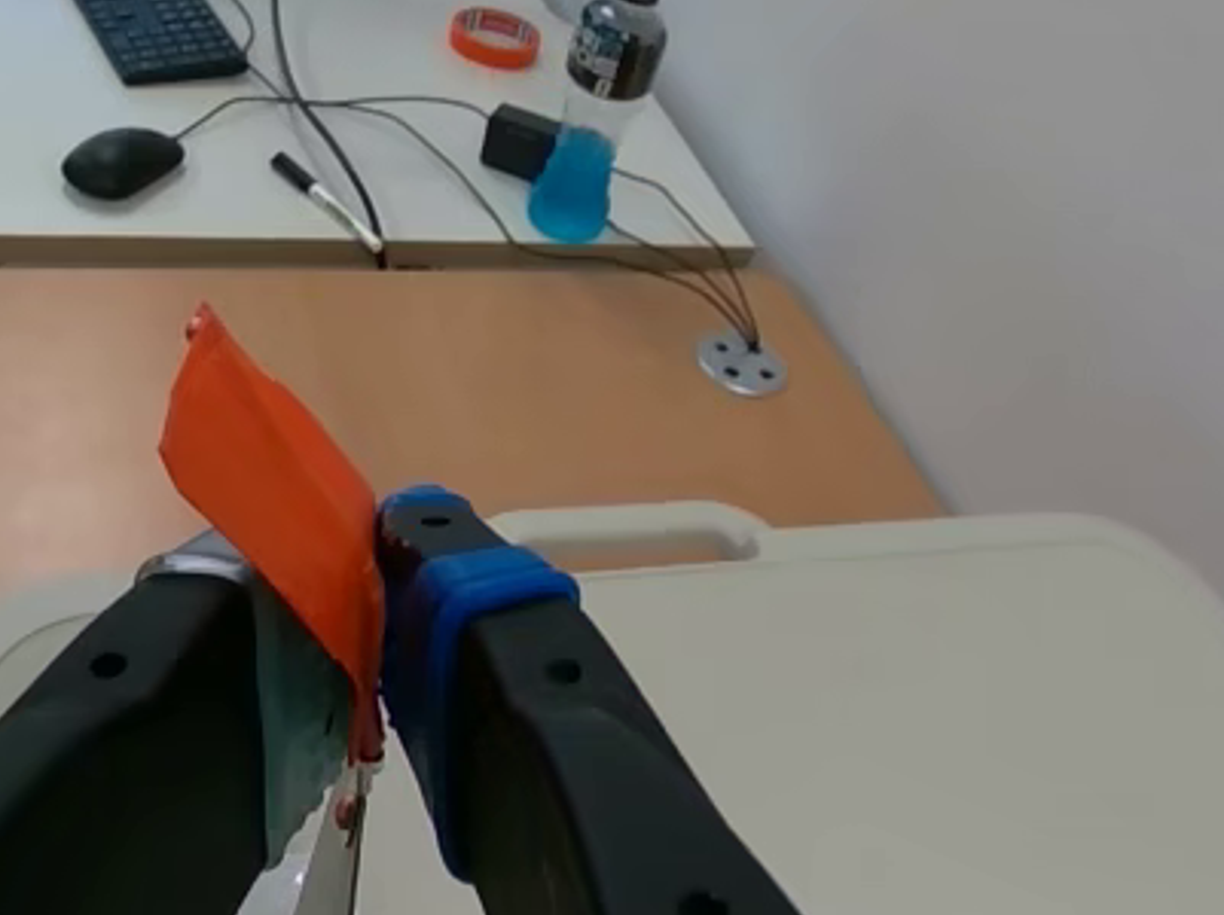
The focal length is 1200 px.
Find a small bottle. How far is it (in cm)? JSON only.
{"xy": [624, 32], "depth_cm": 86.4}
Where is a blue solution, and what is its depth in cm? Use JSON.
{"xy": [575, 184], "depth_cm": 97.3}
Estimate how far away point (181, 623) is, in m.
0.10
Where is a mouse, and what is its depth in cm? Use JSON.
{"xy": [114, 163], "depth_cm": 89.5}
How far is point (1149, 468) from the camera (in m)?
0.72
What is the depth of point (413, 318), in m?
0.89
